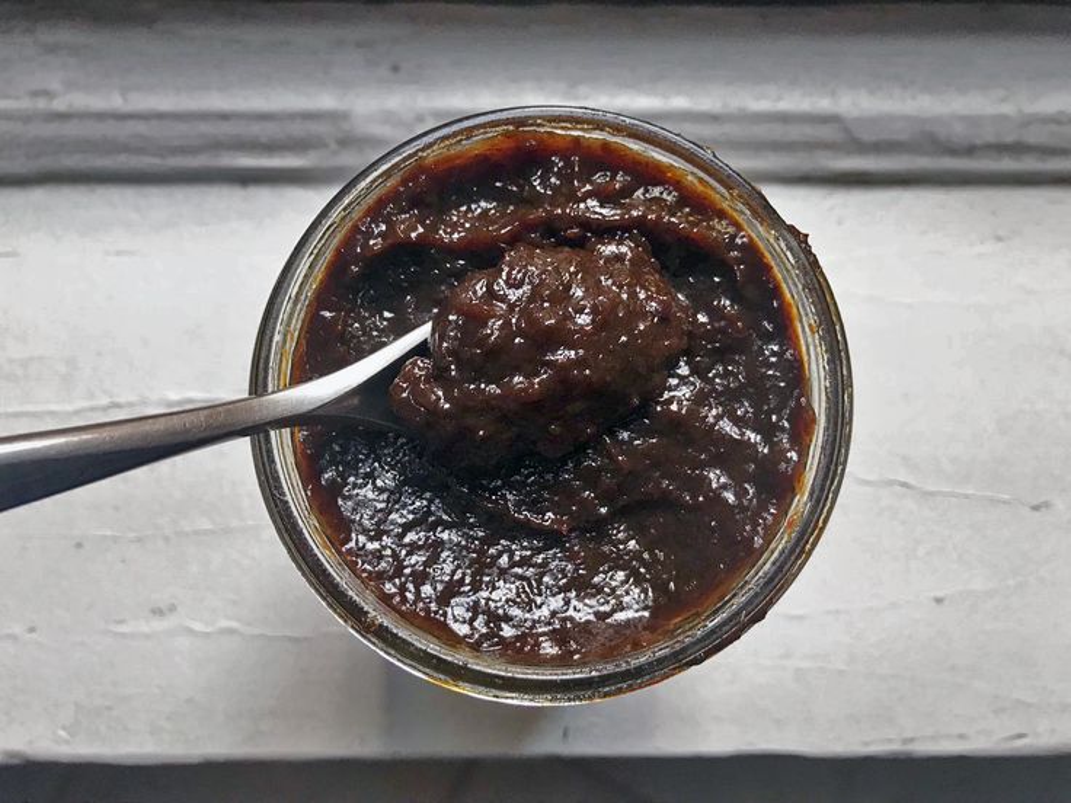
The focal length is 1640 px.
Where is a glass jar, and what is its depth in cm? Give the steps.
Location: (687, 634)
Edge pixels: (277, 521), (840, 329)
Span in the image = √((840 - 277)² + (521 - 329)²) = 595 px
Actual span ≈ 8.0 cm
Distance from the camera = focal length × actual span / span in the image = 1640 × 8.0 / 595 = 22.1 cm
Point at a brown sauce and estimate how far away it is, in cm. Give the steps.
Location: (555, 399)
Edge pixels: (542, 137), (572, 661)
Span in the image = √((572 - 542)² + (661 - 137)²) = 525 px
Actual span ≈ 7.0 cm
Distance from the camera = focal length × actual span / span in the image = 1640 × 7.0 / 525 = 21.9 cm
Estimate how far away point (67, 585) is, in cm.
26.4
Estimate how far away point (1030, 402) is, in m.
0.270
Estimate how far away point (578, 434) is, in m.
0.211
